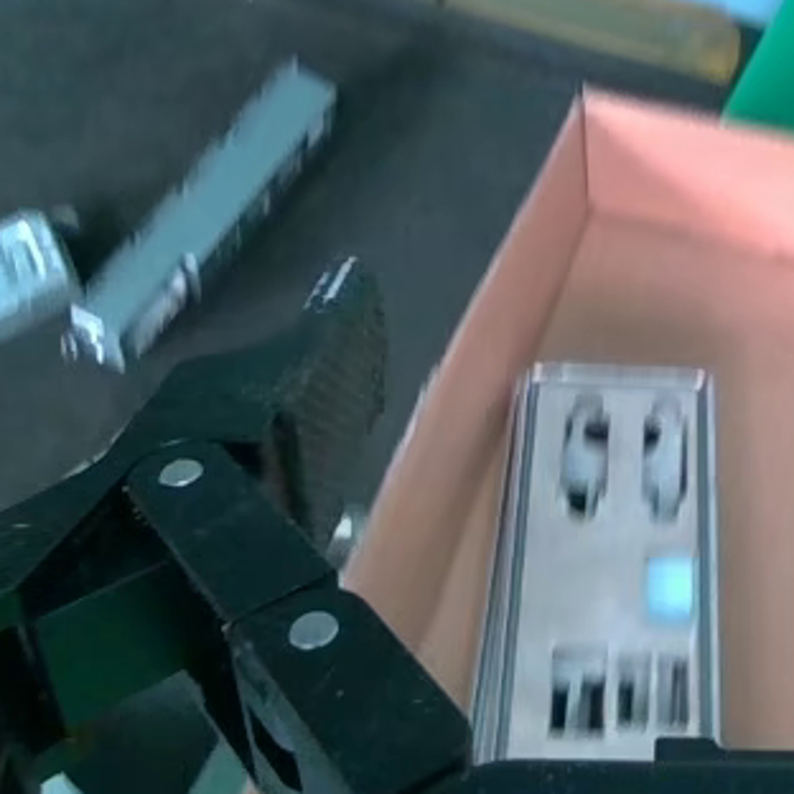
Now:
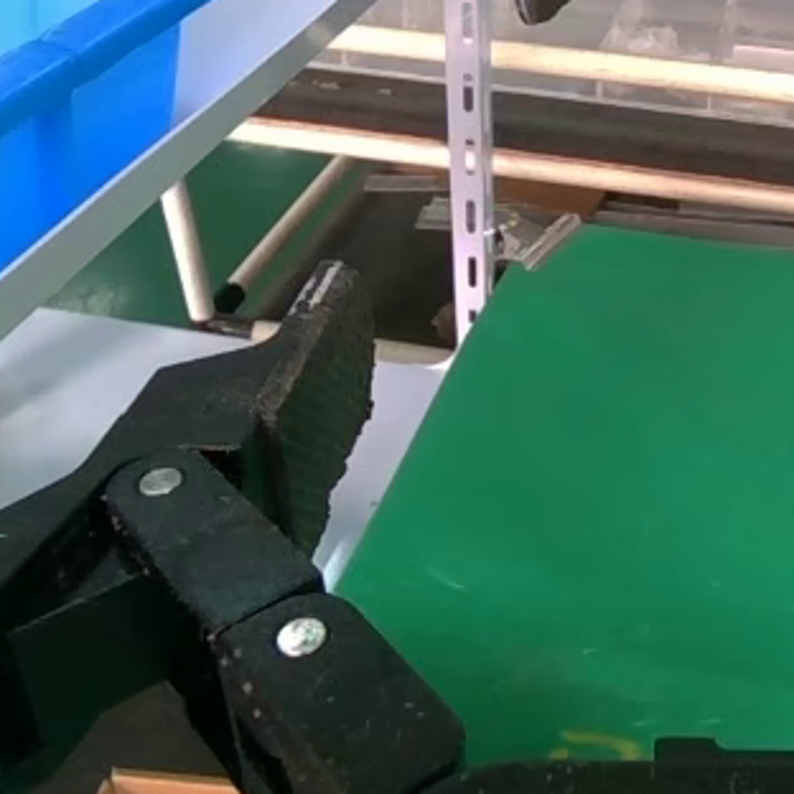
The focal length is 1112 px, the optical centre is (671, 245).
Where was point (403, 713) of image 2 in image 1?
on the gripper
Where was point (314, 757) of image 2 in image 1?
on the gripper
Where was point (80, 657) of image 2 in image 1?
on the gripper
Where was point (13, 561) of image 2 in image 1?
on the gripper
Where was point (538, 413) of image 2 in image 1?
out of view
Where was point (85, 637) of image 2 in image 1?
on the gripper
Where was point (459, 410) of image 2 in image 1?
out of view
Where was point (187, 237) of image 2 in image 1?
out of view
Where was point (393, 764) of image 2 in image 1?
on the gripper
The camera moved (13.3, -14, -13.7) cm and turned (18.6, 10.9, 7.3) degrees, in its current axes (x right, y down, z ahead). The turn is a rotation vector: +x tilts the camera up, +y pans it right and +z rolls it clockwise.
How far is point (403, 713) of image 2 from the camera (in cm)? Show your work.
In image 1: it moves with the camera, so can't triangulate
Estimated depth ≈ 7.9 cm
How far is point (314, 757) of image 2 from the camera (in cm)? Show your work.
In image 1: it moves with the camera, so can't triangulate
Estimated depth ≈ 7.6 cm
